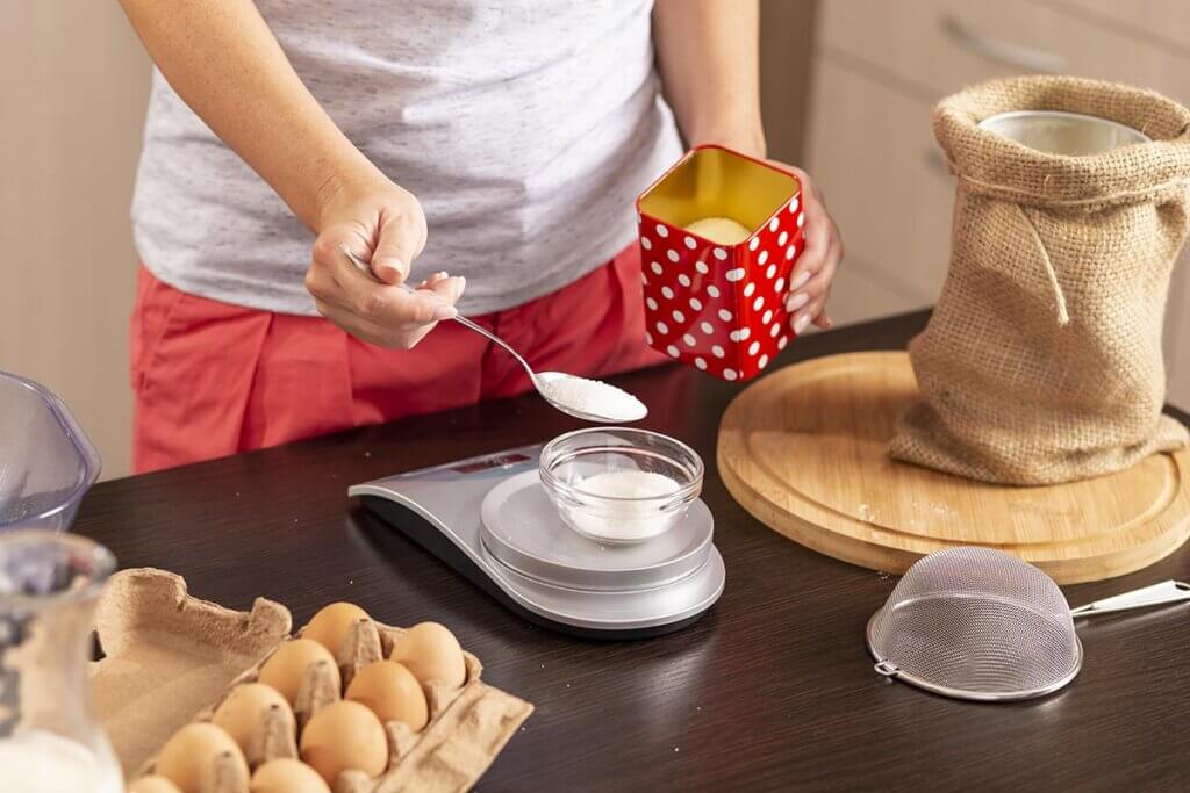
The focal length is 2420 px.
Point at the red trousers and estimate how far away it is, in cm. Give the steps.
Location: (344, 374)
Endpoints: (135, 393), (644, 331)
Apparent size = sqrt((644 - 135)^2 + (393 - 331)^2) = 513 px
Actual size: about 35.6 cm
Distance = focal length * actual size / apparent size = 2420 * 35.6 / 513 = 167.9 cm
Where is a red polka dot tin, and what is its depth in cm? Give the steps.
Location: (715, 275)
Endpoints: (715, 375), (723, 149)
Apparent size = sqrt((723 - 715)^2 + (375 - 149)^2) = 226 px
Actual size: about 14.0 cm
Distance = focal length * actual size / apparent size = 2420 * 14.0 / 226 = 149.9 cm
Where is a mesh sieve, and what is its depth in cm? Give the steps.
Location: (977, 627)
Endpoints: (873, 617), (1077, 639)
Apparent size = sqrt((1077 - 873)^2 + (639 - 617)^2) = 205 px
Actual size: about 11.5 cm
Distance = focal length * actual size / apparent size = 2420 * 11.5 / 205 = 135.8 cm
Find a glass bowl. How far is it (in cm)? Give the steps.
Location: (621, 483)
Endpoints: (542, 477), (701, 488)
Apparent size = sqrt((701 - 542)^2 + (488 - 477)^2) = 159 px
Actual size: about 9.3 cm
Distance = focal length * actual size / apparent size = 2420 * 9.3 / 159 = 141.5 cm
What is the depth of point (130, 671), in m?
1.272
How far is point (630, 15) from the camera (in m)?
1.688
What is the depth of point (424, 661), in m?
1.224
